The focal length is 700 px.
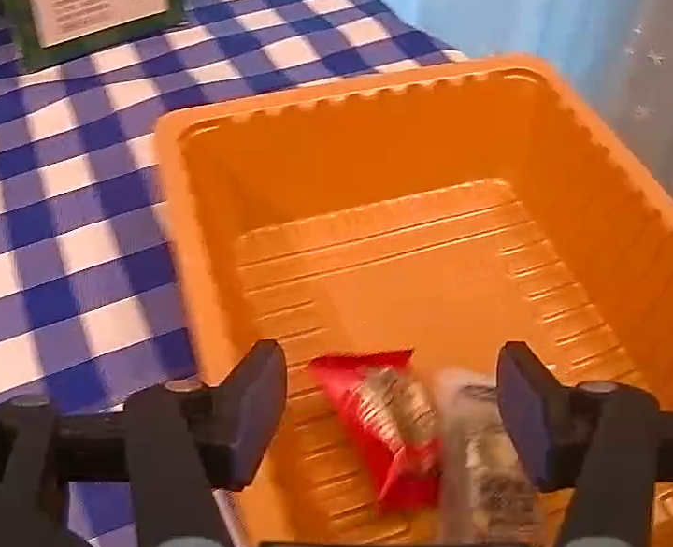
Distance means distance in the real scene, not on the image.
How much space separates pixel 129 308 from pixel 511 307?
185 mm

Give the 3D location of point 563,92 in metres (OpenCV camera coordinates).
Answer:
(0.119, -0.094, 0.344)

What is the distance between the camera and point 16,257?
1.121ft

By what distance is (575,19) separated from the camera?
0.957 metres

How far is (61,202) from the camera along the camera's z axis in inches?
14.46

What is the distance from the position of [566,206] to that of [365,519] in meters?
0.189

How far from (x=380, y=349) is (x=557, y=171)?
0.133 m

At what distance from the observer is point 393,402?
0.262 metres

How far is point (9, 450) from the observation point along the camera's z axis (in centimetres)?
8.9

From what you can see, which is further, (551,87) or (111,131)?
(111,131)

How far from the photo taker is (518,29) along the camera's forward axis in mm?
892

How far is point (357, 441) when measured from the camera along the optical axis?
26.4 centimetres

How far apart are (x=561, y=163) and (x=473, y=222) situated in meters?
0.057

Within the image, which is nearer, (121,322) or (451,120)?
(121,322)

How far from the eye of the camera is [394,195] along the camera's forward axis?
1.229 ft

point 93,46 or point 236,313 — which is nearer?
point 236,313

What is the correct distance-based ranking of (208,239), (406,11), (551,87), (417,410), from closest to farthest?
(417,410) < (208,239) < (551,87) < (406,11)

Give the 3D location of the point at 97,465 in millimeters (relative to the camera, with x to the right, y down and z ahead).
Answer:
(-34, 28, 92)

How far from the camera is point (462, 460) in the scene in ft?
0.847

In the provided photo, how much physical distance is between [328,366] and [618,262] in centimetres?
14.9

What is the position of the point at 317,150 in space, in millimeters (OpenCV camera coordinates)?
(-10, -61, 343)

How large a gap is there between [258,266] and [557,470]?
0.260 metres

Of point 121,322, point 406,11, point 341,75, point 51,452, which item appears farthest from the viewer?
point 406,11
